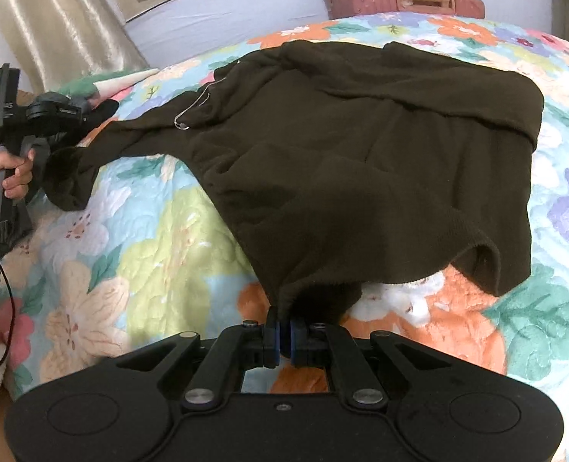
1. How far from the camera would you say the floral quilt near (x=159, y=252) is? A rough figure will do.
Roughly 0.22 m.
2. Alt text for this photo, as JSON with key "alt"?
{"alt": "A robot gripper pinching a dark brown garment spread on a floral bedcover"}
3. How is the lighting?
The scene is brightly and fairly evenly lit.
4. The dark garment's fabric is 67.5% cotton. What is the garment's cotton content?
67.5% cotton
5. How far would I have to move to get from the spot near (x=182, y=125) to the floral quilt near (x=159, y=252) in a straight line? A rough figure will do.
Roughly 0.17 m.
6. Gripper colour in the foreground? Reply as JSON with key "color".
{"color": "black"}
